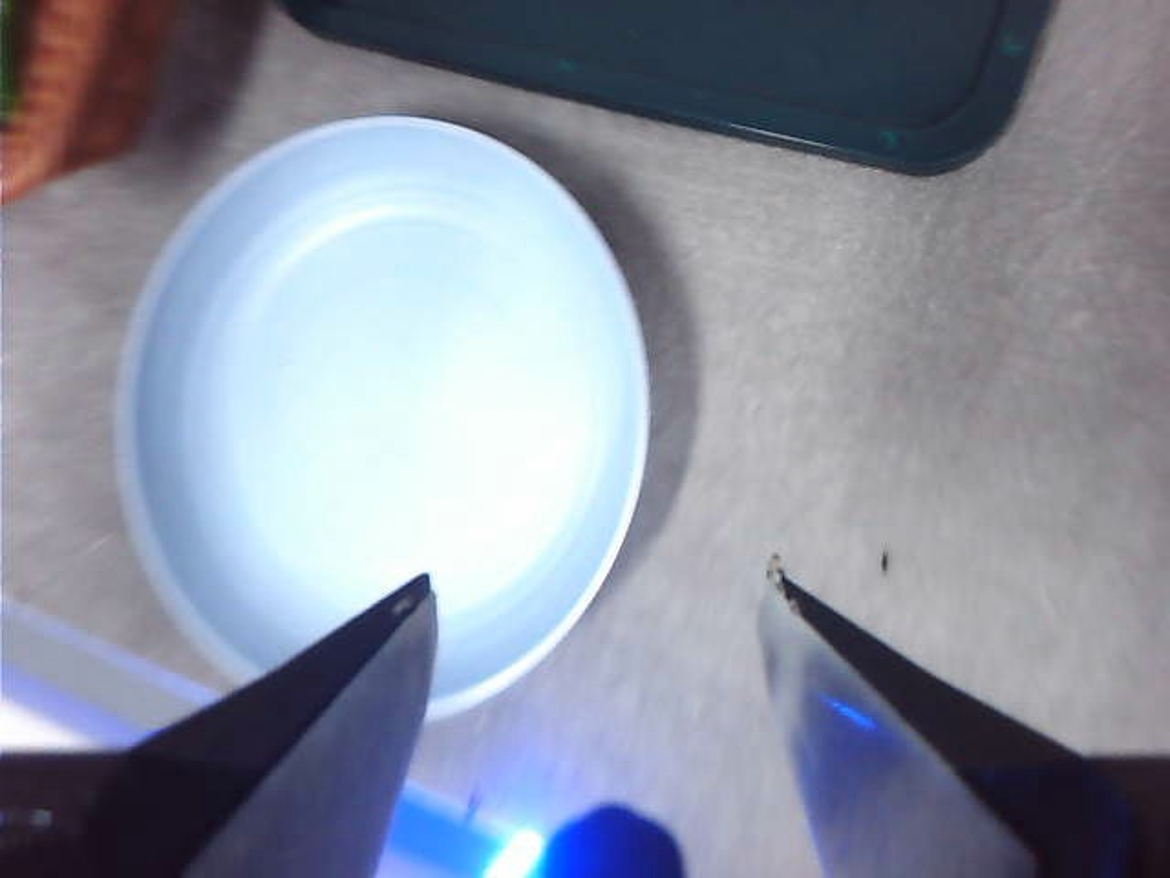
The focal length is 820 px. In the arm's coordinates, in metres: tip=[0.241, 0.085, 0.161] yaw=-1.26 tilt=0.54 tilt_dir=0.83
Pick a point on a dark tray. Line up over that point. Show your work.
Dark tray: pixel (907, 86)
Going straight down, the gripper lands at: (729, 571)
Gap right in the image ~ 0.055 m
Gap up in the image ~ 0.147 m
Image right, in the arm's axes = (cos(yaw), sin(yaw)) = (cos(-1.26), sin(-1.26)) = (0.306, -0.952)
Image up, in the arm's axes = (-sin(yaw), cos(yaw)) = (0.952, 0.306)
Move = gap right * image right + gap up * image up = 0.055 * (0.306, -0.952) + 0.147 * (0.952, 0.306) = (0.157, -0.007) m
New position = tip + move = (0.241, 0.085) + (0.157, -0.007) = (0.398, 0.078) m
Distance to move = sqrt(0.157**2 + (-0.007)**2) = 0.157 m
Lined up before moving (within 0.02 m)? 0.157 >= 0.02, so no
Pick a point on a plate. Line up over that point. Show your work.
Plate: pixel (384, 366)
Going straight down, the gripper lands at: (729, 571)
Gap right in the image ~ -0.126 m
Gap up in the image ~ 0.070 m
Image right, in the arm's axes = (cos(yaw), sin(yaw)) = (cos(-1.26), sin(-1.26)) = (0.306, -0.952)
Image up, in the arm's axes = (-sin(yaw), cos(yaw)) = (0.952, 0.306)
Move = gap right * image right + gap up * image up = -0.126 * (0.306, -0.952) + 0.070 * (0.952, 0.306) = (0.028, 0.141) m
New position = tip + move = (0.241, 0.085) + (0.028, 0.141) = (0.269, 0.226) m
Distance to move = sqrt(0.028**2 + 0.141**2) = 0.144 m
Lined up before moving (within 0.02 m)? 0.144 >= 0.02, so no
